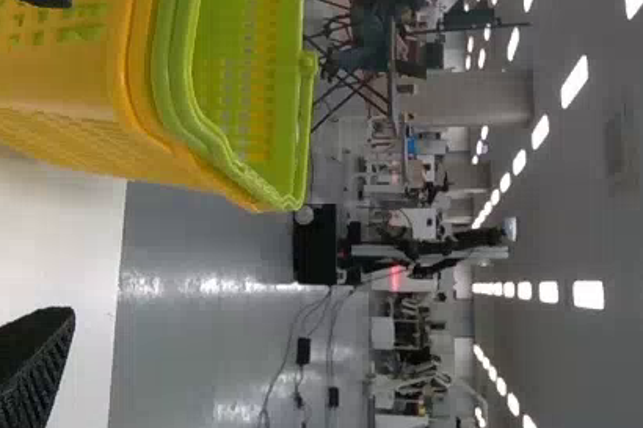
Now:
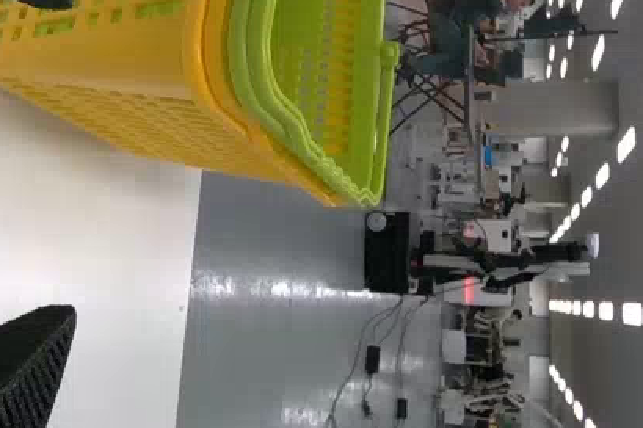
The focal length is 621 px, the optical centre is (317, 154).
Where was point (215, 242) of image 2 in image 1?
[141, 243]
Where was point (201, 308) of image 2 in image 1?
[129, 310]
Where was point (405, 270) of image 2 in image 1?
[333, 261]
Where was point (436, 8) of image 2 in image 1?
[359, 3]
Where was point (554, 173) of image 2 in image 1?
[475, 160]
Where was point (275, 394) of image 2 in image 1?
[206, 391]
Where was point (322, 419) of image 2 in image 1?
[255, 413]
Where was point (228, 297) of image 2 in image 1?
[156, 297]
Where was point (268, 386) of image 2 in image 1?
[200, 384]
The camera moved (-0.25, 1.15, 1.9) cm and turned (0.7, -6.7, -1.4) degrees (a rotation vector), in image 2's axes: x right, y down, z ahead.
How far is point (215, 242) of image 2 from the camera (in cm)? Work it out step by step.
Match in image 1: (141, 243)
Lens distortion: small
With the camera's turn undone = (141, 243) rotated by (-0.7, 6.7, 1.4) degrees = (215, 245)
Parallax in y = 245 - 242 = 3 px, too small to triangulate
Estimated depth ~ 226.3 cm
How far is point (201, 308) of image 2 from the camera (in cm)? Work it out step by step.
Match in image 1: (129, 310)
Lens distortion: small
With the camera's turn undone = (129, 310) rotated by (-0.7, 6.7, 1.4) degrees = (202, 310)
Parallax in y = 310 - 308 = 2 px, too small to triangulate
Estimated depth ~ 215.5 cm
